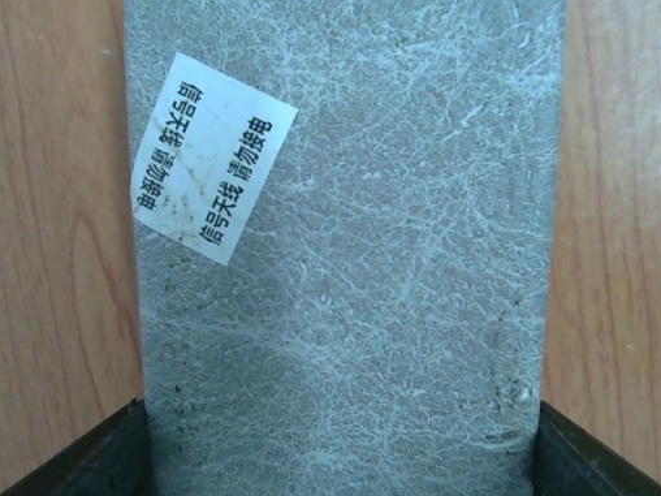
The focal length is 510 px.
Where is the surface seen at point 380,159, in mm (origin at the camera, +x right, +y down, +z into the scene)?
(7, -12, 70)

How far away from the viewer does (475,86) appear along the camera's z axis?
6.8 cm

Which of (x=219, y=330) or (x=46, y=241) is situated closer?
(x=219, y=330)

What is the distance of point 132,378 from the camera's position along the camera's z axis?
12.1 centimetres

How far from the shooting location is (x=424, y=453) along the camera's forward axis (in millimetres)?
75

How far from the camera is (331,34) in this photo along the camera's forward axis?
0.07 meters

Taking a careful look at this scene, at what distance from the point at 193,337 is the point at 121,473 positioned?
20 millimetres

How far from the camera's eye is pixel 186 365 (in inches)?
3.00

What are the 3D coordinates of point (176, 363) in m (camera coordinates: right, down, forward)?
(-0.023, 0.017, 0.076)

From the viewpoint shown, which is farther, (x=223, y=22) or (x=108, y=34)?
(x=108, y=34)

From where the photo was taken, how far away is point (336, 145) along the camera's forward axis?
70 millimetres

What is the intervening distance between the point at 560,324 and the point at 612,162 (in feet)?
0.12

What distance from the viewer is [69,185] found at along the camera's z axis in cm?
11.5

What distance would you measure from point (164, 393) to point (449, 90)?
6.0 cm

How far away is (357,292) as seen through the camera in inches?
2.87

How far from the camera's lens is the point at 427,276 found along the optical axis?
0.235 ft

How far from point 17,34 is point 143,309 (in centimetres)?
7.8

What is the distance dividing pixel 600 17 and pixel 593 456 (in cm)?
8.2

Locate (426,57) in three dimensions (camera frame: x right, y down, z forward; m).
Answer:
(0.013, -0.025, 0.068)

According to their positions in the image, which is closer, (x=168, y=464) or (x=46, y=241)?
(x=168, y=464)
